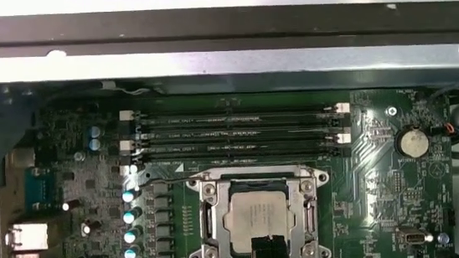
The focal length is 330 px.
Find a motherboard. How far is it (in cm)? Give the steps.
Pixel: (164, 183)
Opposite edges: (26, 209), (452, 196)
Apparent size = sqrt((452 - 26)^2 + (209 - 196)^2) = 426 px
Actual size ≈ 30.5 cm
Distance = focal length * actual size / apparent size = 330 * 30.5 / 426 = 23.6 cm
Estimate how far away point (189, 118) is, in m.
0.240
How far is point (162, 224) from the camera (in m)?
0.237
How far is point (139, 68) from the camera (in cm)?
9.2
